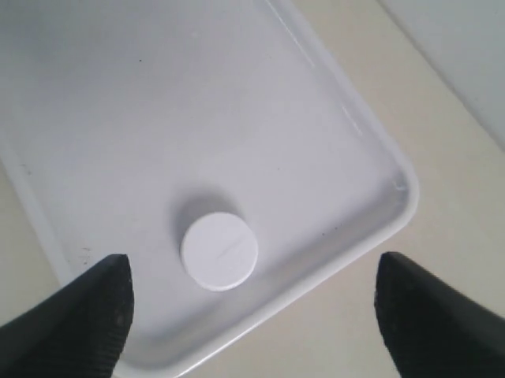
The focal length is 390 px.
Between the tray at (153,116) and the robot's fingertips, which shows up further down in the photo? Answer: the robot's fingertips
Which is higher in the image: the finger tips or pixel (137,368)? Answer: the finger tips
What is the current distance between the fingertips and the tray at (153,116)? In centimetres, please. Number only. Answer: 14.5
